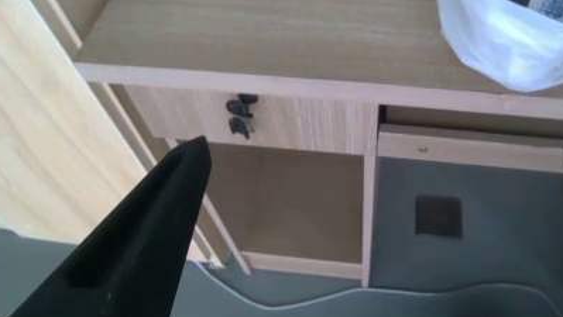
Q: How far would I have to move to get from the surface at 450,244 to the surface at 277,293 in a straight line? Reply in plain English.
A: Looks like 0.430 meters.
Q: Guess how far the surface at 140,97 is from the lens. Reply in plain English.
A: 0.576 meters, roughly.
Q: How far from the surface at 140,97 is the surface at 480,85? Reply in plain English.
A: They're about 0.381 meters apart.
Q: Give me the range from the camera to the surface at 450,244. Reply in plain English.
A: It's about 1.095 meters away.
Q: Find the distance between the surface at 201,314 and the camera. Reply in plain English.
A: Somewhere near 1.087 meters.
